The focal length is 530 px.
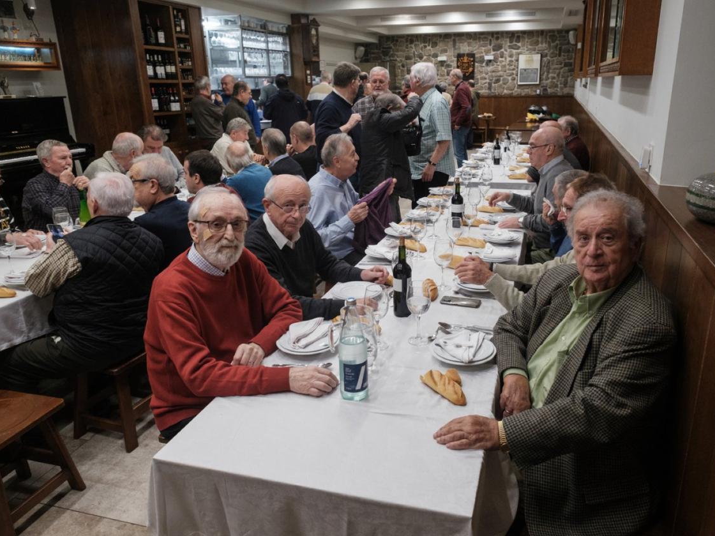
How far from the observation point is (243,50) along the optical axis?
30.5 feet

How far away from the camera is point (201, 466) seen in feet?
4.19

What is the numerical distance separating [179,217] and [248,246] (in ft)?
2.62

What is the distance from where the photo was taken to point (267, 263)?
7.68 feet

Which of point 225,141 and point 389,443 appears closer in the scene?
point 389,443

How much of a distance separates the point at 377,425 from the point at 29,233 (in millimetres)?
2757

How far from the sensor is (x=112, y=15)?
6557 millimetres

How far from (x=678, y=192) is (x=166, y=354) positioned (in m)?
1.97

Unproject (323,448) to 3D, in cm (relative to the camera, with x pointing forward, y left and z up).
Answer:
(131, 8, -44)

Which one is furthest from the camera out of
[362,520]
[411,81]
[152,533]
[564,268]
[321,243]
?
[411,81]

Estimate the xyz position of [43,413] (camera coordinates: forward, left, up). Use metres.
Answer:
(2.14, 1.25, -0.58)

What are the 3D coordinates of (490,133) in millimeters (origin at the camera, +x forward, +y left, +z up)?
(13983, -3497, 3529)

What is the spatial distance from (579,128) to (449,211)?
5638 mm

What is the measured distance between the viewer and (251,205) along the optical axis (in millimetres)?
4037

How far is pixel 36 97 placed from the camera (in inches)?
236

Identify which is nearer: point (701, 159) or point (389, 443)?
point (389, 443)

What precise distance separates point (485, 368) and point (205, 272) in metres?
0.98

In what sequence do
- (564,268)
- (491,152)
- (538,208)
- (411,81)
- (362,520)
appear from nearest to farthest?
(362,520)
(564,268)
(538,208)
(411,81)
(491,152)

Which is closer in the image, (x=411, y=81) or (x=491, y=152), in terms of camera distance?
(x=411, y=81)

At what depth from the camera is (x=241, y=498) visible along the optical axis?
1265mm

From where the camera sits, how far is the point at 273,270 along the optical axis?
2352mm

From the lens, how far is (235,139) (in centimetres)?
551

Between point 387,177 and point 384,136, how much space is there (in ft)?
1.12
